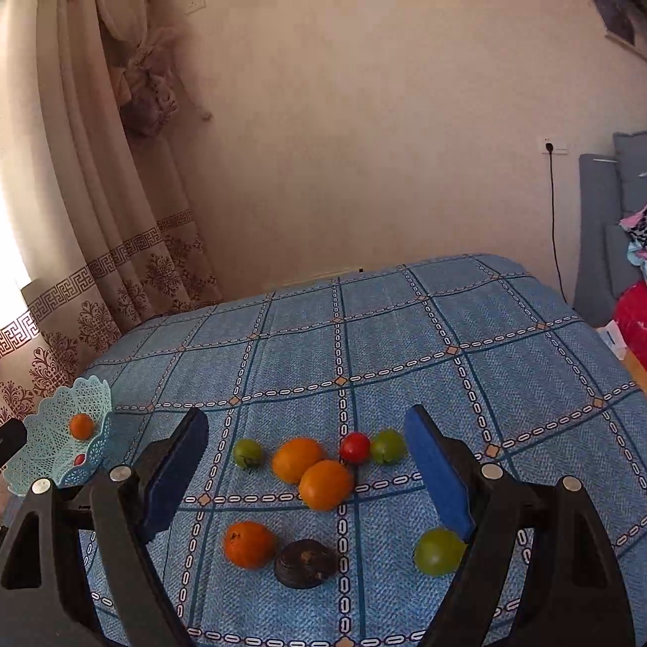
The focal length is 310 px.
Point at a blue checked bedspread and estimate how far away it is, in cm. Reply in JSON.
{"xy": [409, 339], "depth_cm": 34.7}
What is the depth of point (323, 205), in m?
1.051
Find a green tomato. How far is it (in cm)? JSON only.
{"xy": [387, 447], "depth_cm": 21.7}
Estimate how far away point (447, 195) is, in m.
0.982
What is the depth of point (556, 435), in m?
0.179
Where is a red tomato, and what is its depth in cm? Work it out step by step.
Location: (355, 447)
Endpoints: (339, 448), (370, 449)
Apparent span = √((370 - 339)² + (449 - 448)²) = 31 px
Actual span ≈ 2.5 cm
Distance from the camera = focal length × actual span / apparent span = 310 × 2.5 / 31 = 25.0 cm
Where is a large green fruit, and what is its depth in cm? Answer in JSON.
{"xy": [439, 551], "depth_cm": 13.3}
